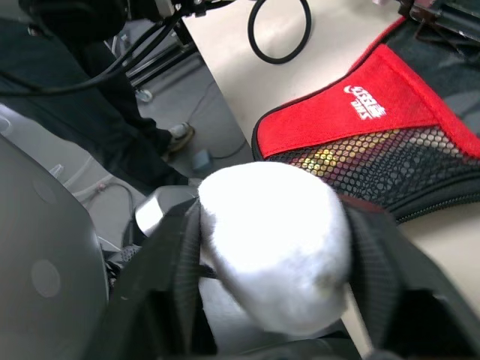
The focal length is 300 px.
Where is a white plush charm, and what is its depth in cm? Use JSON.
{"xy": [275, 232], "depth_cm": 7.6}
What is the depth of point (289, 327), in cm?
7.6
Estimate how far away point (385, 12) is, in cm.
23.3
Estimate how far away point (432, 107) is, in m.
0.16
